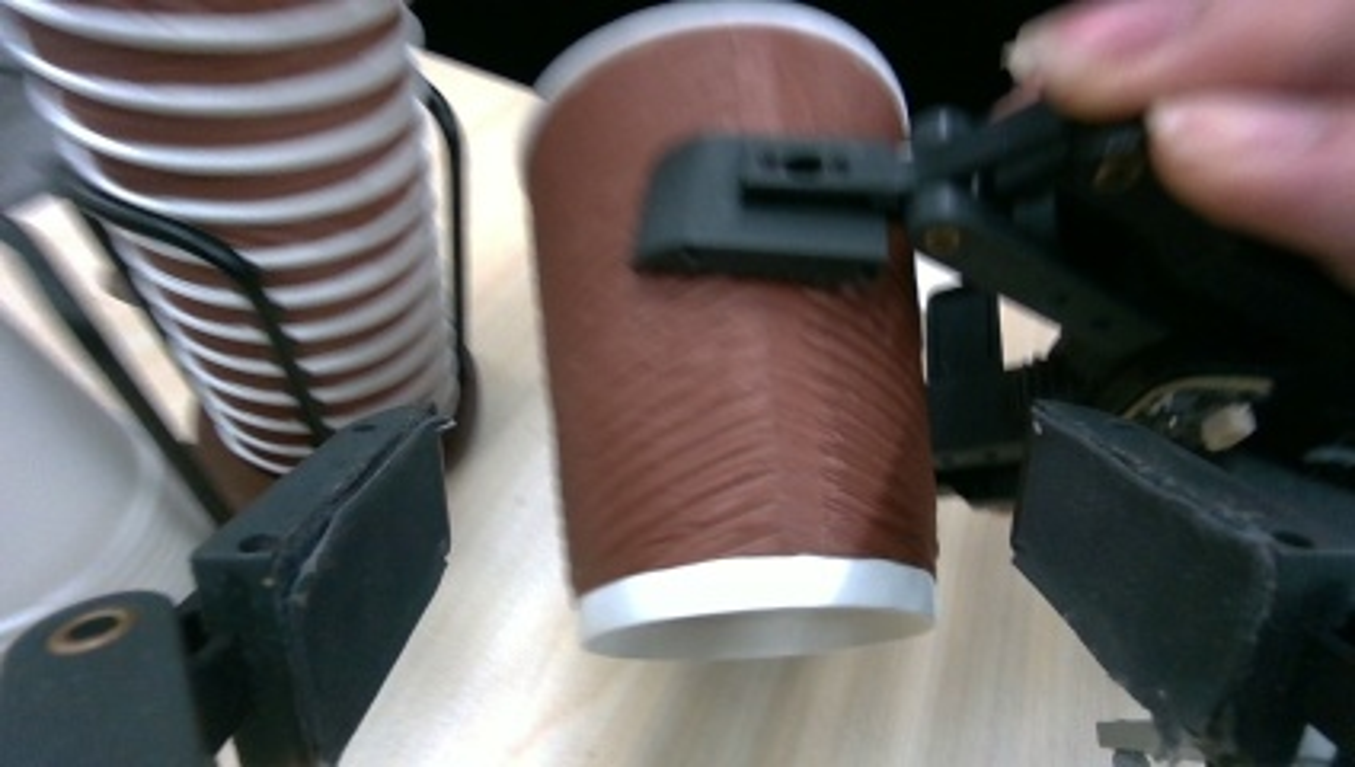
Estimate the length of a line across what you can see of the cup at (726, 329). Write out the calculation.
True span ~ 6.9 cm
Edge pixels: (548, 344), (914, 315)
Span in the image = sqrt((914 - 548)**2 + (344 - 315)**2) = 367 px
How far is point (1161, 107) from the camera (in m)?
0.090
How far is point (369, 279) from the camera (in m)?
0.200
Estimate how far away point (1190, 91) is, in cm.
8.9
